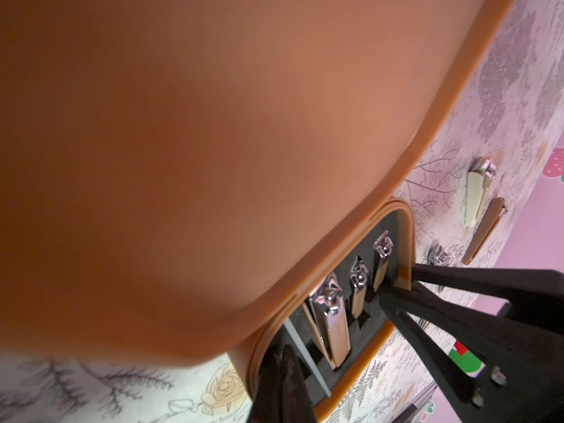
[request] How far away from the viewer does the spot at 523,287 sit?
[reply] 12.1 cm
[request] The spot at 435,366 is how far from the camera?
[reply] 12.9 cm
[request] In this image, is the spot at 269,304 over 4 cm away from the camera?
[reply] Yes
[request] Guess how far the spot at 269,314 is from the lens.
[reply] 8.1 cm
